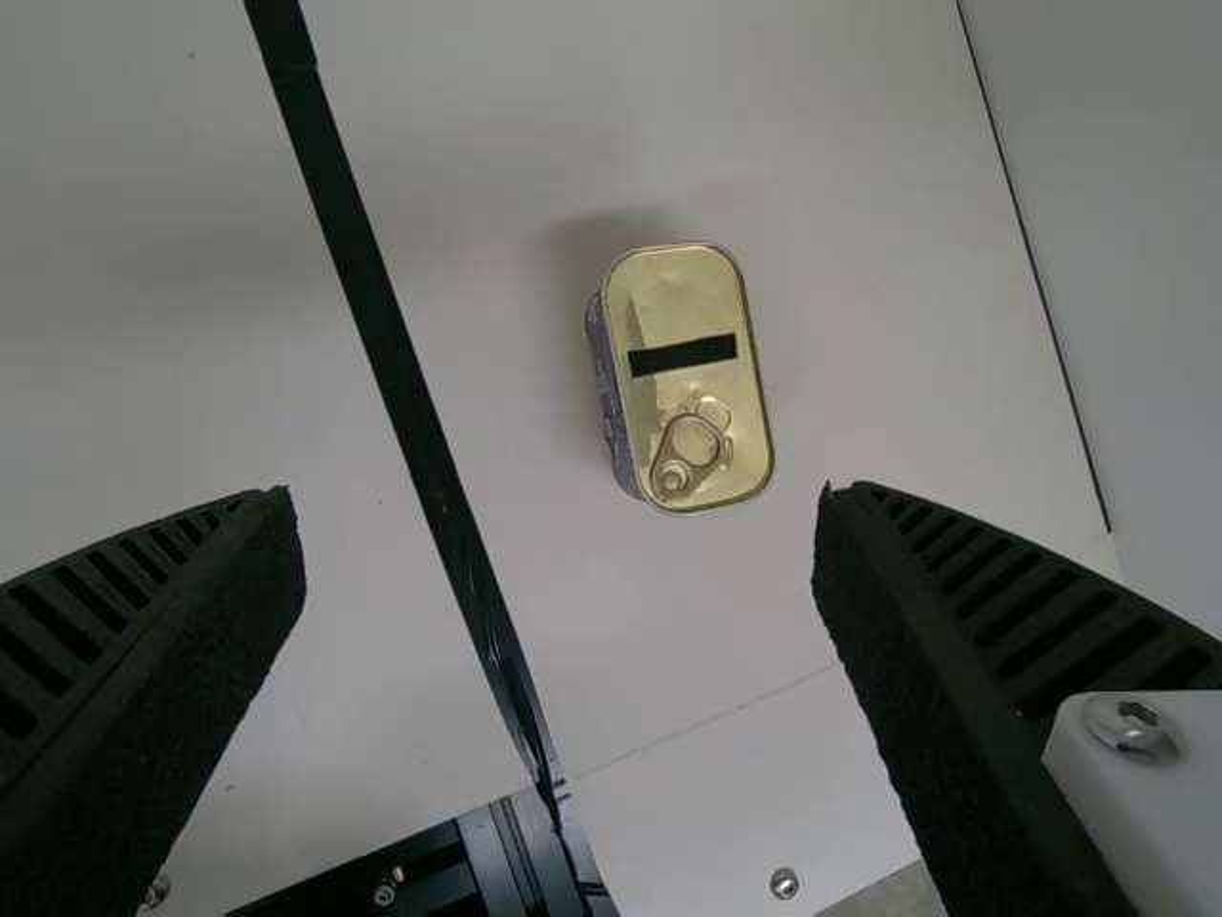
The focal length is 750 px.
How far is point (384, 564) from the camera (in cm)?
30.2
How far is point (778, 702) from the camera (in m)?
0.34
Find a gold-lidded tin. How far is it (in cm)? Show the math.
Position in the image: (669, 319)
Edge pixels: (655, 246), (700, 508)
Apparent size = √((700 − 655)² + (508 − 246)²) = 266 px
Actual size ≈ 9.9 cm
Distance = focal length × actual size ÷ apparent size = 750 × 9.9 ÷ 266 = 27.9 cm
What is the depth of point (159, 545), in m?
0.10
